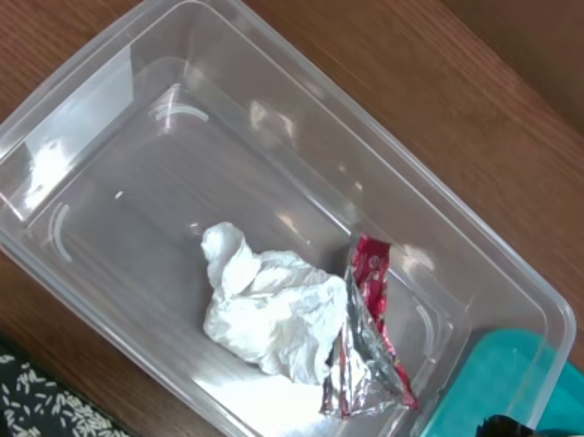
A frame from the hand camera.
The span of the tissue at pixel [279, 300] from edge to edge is 9 cm.
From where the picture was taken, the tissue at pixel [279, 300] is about 32 cm away.
